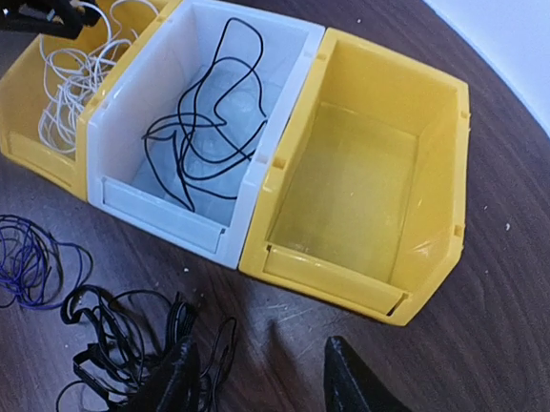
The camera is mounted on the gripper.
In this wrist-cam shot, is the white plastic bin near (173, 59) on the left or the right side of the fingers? Left.
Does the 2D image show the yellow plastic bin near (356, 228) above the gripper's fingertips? Yes.
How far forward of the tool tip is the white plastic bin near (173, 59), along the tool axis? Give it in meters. Around 0.201 meters.
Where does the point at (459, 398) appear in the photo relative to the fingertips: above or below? Below.
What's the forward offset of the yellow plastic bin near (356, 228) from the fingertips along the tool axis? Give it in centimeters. Around 14.4 centimeters.
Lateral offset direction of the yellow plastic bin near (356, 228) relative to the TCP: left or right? Right.
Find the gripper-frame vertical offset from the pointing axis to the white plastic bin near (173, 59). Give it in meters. 0.079 meters up.
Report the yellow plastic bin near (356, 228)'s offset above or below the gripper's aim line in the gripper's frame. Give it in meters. 0.044 meters down.
